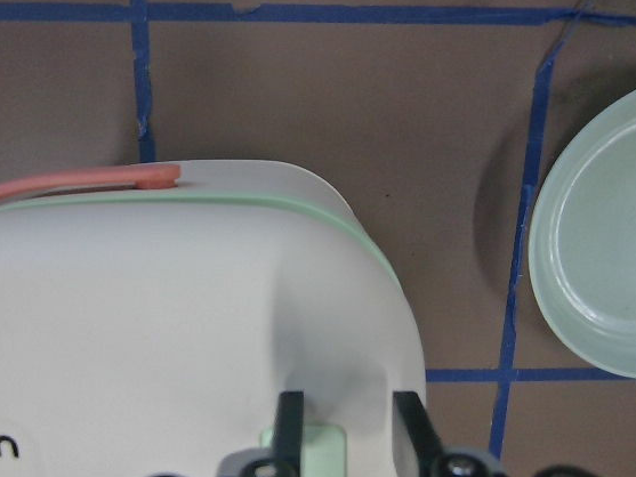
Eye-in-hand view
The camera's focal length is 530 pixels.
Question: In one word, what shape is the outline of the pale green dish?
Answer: Round

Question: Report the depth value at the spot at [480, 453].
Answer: 121 mm

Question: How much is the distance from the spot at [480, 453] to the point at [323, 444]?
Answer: 62 mm

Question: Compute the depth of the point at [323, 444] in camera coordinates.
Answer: 169 mm

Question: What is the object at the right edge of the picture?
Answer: It is a pale green dish, like a bowl or plate.

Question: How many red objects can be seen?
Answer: There is one red object.

